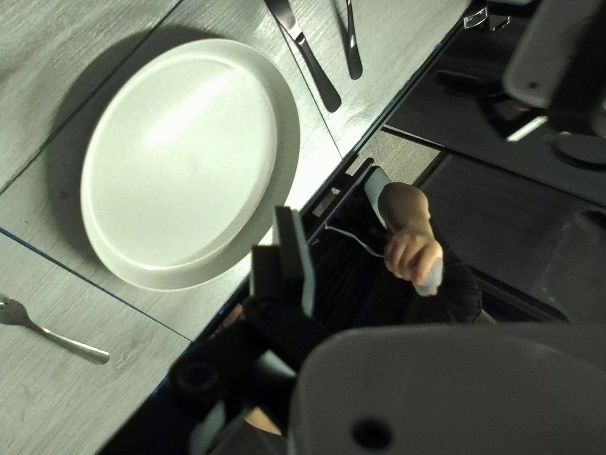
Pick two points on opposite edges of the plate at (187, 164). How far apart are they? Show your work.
Physical size: about 25.1 cm
Edges: (124, 280), (255, 49)
Size in the image = sqrt((255 - 124)^2 + (280 - 49)^2) = 266 px
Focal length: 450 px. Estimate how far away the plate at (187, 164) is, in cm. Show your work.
Depth = focal length * physical size / size in the image = 450 * 25.1 / 266 = 42.5 cm
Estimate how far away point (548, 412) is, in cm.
6.6
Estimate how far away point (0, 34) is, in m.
0.307
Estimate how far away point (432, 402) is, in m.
0.068
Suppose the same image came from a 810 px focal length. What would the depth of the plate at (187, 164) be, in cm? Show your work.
Depth = focal length * physical size / size in the image = 810 * 25.1 / 266 = 76.4 cm
